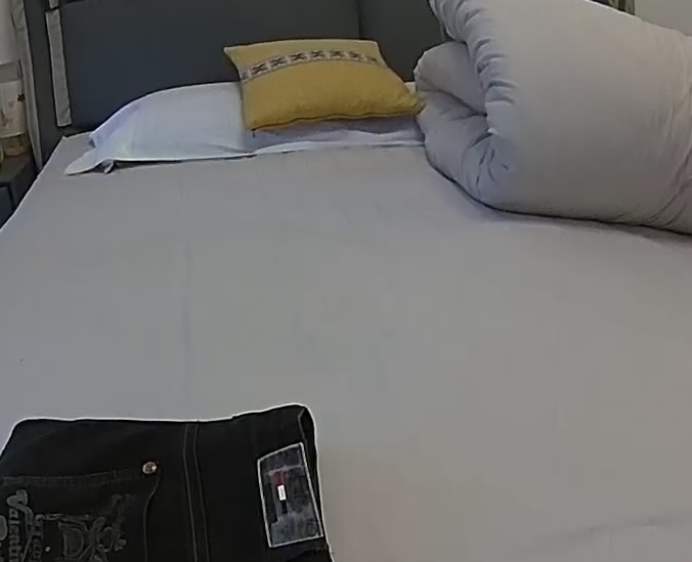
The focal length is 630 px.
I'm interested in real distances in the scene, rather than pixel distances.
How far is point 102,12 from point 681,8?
2.761m

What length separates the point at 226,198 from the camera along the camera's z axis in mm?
1279

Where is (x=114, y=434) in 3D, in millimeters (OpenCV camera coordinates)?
(-187, 119, 472)

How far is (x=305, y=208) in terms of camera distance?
1.196m

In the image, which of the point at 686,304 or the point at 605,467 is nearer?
the point at 605,467

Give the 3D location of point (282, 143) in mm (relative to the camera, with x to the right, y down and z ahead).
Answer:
(-166, -385, 1717)

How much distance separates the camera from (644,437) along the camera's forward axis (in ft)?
1.890

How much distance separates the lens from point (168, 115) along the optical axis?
178.3 cm

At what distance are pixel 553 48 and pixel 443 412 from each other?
859 millimetres

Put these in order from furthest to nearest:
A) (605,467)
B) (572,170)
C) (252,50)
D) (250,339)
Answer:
(252,50) > (572,170) > (250,339) > (605,467)

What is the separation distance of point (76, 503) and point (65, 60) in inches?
87.03

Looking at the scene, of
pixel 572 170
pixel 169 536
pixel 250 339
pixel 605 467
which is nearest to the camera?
pixel 169 536

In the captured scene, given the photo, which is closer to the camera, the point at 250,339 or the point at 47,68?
the point at 250,339

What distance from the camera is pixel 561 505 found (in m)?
0.482

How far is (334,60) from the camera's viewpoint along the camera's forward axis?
1.816m

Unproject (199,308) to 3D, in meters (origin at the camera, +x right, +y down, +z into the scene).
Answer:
(-0.188, 0.033, 0.801)

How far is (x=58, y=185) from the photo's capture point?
150.2 centimetres

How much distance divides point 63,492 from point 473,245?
77.9 centimetres

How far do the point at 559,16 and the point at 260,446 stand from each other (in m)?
1.106

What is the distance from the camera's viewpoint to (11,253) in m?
1.053

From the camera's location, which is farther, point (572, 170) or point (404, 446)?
point (572, 170)

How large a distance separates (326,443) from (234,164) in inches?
44.42

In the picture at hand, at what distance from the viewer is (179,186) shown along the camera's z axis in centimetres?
137.5
